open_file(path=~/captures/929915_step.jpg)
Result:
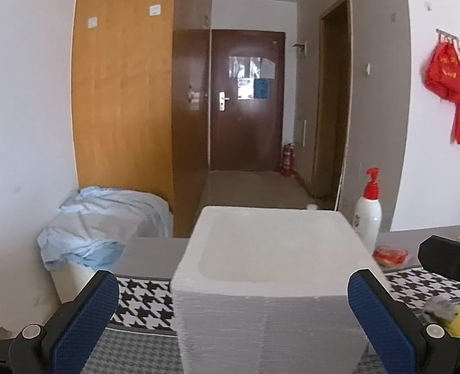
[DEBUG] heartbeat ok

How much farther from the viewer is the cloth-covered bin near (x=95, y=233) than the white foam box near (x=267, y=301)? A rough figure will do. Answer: About 35 in
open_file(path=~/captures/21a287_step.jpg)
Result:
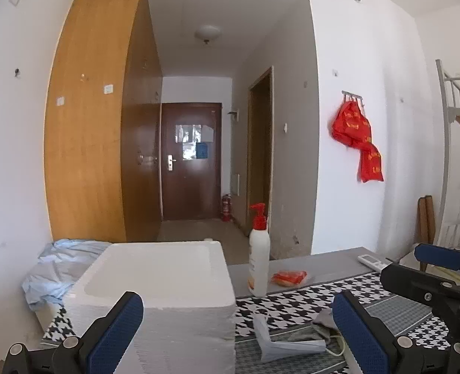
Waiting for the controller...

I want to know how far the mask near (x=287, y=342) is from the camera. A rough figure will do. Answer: About 10 in
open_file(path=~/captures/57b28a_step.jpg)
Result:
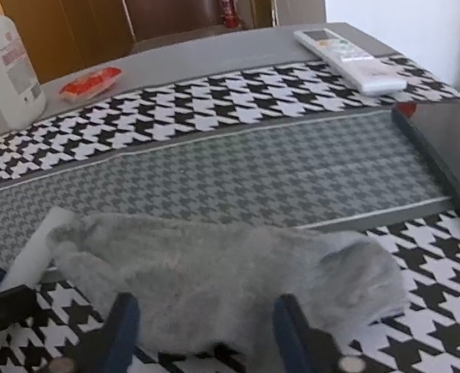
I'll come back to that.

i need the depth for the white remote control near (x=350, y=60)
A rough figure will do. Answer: About 12 in
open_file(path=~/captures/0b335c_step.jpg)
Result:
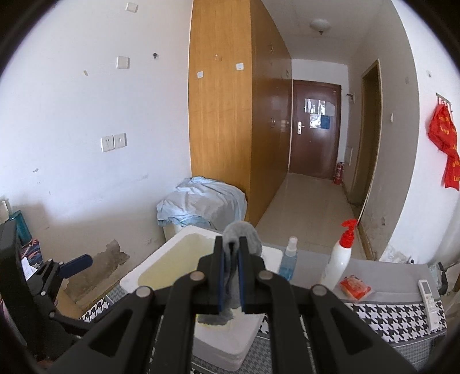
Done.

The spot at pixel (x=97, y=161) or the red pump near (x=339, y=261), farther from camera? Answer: The spot at pixel (x=97, y=161)
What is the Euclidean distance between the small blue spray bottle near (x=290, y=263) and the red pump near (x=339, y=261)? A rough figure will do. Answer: About 4 in
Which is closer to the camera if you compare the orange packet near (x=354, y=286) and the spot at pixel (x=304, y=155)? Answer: The orange packet near (x=354, y=286)
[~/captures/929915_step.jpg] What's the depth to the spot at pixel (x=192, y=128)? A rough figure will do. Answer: About 87 in
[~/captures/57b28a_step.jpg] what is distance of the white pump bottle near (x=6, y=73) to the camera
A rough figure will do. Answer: About 12 in
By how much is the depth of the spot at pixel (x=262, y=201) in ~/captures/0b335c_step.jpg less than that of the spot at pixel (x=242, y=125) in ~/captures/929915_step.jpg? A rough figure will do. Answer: 74 in
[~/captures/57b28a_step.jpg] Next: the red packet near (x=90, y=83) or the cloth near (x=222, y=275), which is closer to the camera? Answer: The cloth
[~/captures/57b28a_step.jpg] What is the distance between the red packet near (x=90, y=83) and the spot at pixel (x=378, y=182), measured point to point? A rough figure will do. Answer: About 12 in
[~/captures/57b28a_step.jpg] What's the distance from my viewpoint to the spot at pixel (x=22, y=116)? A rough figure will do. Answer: About 13 in
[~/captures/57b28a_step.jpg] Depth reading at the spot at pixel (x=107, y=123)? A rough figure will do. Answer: About 12 in
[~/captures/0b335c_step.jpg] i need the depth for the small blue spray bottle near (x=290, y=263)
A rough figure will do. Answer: About 14 in
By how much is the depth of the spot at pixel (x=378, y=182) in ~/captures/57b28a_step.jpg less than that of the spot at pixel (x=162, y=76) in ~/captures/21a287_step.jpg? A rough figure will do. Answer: 135 in
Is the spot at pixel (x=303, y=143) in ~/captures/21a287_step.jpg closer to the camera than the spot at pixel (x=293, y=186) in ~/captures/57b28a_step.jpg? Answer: No
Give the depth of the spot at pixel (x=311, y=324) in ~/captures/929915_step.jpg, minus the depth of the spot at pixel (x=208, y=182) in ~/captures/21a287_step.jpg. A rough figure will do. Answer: -149 in
